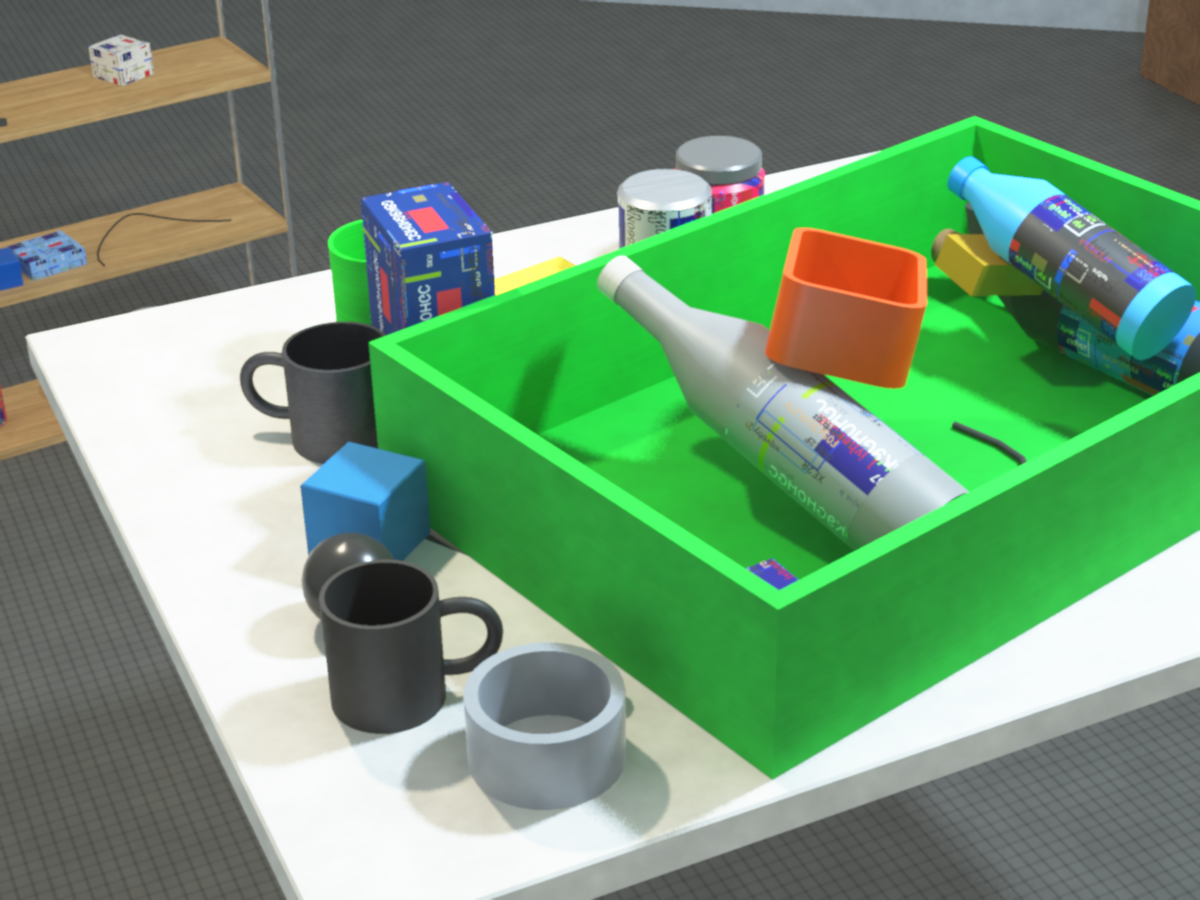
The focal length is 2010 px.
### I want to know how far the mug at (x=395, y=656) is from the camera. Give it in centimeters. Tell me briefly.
Depth: 116 cm.

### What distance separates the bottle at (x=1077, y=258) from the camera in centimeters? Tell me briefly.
Roughly 142 cm.

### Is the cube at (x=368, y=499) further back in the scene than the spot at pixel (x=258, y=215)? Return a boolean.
false

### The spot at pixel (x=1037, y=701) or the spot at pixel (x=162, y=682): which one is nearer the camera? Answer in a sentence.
I'd say the spot at pixel (x=1037, y=701).

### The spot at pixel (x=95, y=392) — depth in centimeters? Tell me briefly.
Looks like 155 cm.

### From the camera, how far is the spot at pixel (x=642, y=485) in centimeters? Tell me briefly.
141 cm or so.

